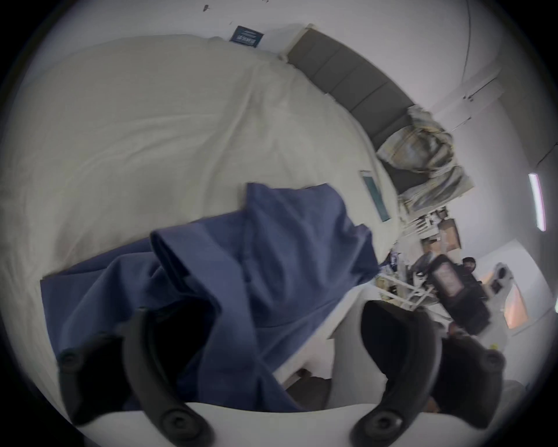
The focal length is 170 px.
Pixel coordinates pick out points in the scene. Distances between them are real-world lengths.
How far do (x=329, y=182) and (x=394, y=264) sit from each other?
1.790 metres

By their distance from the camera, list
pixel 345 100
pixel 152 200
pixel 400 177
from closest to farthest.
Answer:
pixel 152 200 < pixel 400 177 < pixel 345 100

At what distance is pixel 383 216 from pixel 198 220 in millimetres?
463

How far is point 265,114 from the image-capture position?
26.7 cm

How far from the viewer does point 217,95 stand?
0.223 m

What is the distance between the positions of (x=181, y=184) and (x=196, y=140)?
0.224 feet

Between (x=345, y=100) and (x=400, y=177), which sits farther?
(x=345, y=100)

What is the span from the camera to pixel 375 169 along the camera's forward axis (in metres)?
0.488

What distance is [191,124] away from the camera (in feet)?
0.579

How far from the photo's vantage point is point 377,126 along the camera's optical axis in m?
0.511

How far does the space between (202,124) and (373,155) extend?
1.856 feet

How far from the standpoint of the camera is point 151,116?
14.5 cm

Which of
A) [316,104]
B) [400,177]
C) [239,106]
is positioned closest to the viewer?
[239,106]

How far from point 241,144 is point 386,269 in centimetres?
175.2

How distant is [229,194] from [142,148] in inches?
4.71

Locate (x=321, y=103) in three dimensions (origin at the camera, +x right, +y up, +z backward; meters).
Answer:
(0.152, 0.434, -0.480)

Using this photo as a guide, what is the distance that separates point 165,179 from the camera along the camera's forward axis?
0.459 ft

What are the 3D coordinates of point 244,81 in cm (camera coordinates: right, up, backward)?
(-7.9, 32.5, -28.2)

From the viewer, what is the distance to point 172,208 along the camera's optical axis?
0.449 feet

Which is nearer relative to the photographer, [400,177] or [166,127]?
[166,127]

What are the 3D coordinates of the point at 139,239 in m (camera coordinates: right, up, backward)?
(-0.118, -0.013, -0.108)

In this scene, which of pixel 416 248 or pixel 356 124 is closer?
pixel 356 124

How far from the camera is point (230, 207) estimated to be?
0.173m
